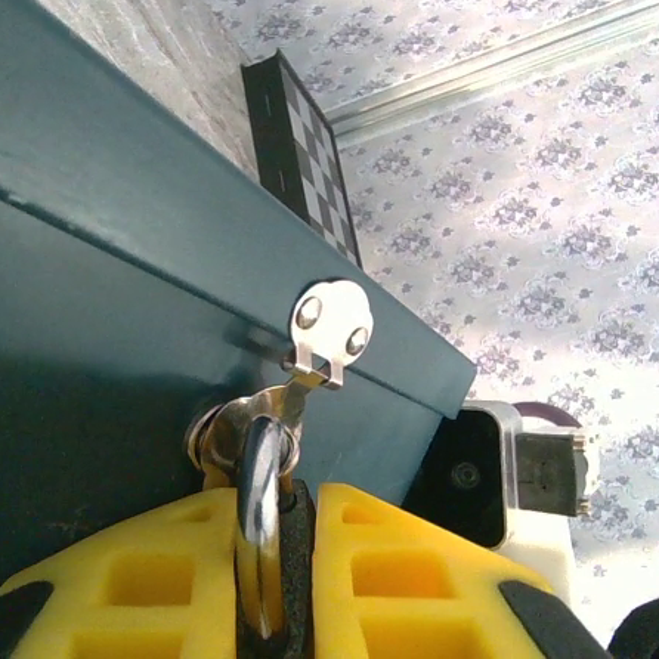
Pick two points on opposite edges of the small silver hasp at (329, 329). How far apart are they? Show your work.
Physical size: about 1.6 cm
Edges: (311, 372), (350, 281)
Apparent size = sqrt((350 - 311)^2 + (372 - 281)^2) = 99 px
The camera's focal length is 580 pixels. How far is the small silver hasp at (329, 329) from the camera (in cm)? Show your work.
Depth = focal length * physical size / apparent size = 580 * 1.6 / 99 = 9.4 cm
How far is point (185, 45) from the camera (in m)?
0.46
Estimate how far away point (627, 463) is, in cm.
60.8
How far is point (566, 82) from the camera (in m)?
0.71
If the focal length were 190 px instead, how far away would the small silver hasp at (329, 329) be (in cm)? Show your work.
Depth = focal length * physical size / apparent size = 190 * 1.6 / 99 = 3.1 cm
